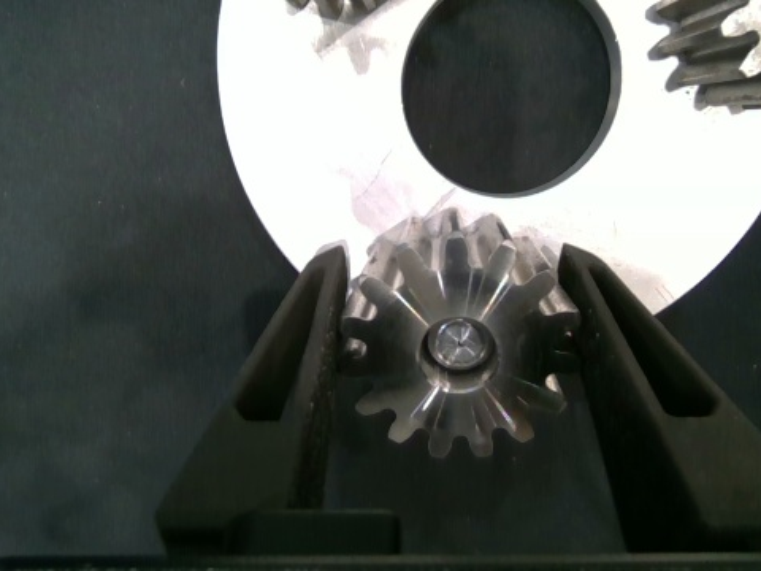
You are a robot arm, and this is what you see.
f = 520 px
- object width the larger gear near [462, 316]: 5 cm
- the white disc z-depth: 13 cm
